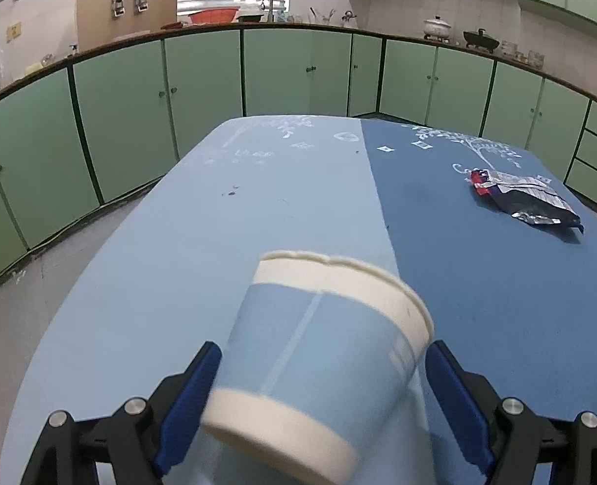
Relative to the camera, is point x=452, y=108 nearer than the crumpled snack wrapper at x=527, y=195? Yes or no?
No
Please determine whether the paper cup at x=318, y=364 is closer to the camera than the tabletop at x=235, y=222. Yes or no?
Yes
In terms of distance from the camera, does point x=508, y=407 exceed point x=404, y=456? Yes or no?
No
